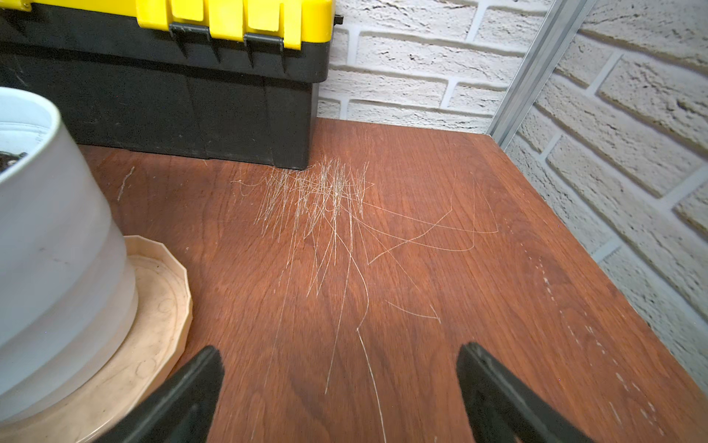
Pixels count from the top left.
Question: How much do the fingers need to go left or right to get in line with the toolbox near (172,95)? Use cm. Use signs: + is right.
Answer: -18.1

Question: Please report the distance between the lens and the toolbox near (172,95). Use cm.
Answer: 26.2

Question: State the up/down offset of the toolbox near (172,95) from the gripper's pointing line in the tool frame. Use cm. Count up as positive.
Answer: +7.8

